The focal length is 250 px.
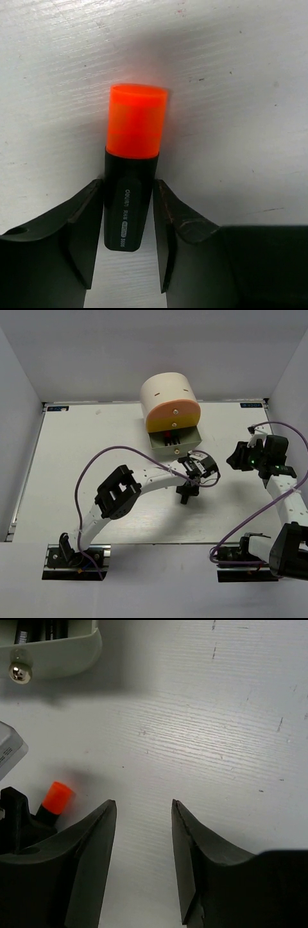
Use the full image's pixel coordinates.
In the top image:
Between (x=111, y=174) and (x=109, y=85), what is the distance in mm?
44

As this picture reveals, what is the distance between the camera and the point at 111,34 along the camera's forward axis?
110mm

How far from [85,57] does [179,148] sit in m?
0.07

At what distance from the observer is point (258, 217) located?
0.17 metres

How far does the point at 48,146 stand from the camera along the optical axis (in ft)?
0.44

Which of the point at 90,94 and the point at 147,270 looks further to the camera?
the point at 147,270

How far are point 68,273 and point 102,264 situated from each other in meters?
0.12

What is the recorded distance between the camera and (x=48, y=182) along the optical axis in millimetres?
145

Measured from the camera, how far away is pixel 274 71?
12.3 cm

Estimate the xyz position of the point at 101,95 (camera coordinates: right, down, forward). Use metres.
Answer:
(-0.026, -0.029, 0.123)

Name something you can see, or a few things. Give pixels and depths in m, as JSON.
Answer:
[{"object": "orange cap", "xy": [135, 128], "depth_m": 0.115}]

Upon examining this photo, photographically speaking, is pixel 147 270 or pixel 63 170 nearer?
pixel 63 170

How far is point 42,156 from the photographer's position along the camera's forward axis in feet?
0.45

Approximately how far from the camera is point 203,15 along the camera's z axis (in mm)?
109

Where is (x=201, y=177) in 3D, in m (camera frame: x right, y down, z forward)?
(0.027, 0.014, 0.150)

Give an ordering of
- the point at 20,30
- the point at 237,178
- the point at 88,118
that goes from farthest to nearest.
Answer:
1. the point at 237,178
2. the point at 88,118
3. the point at 20,30

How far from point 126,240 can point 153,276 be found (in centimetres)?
6.4

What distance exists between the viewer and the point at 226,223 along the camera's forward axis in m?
0.17
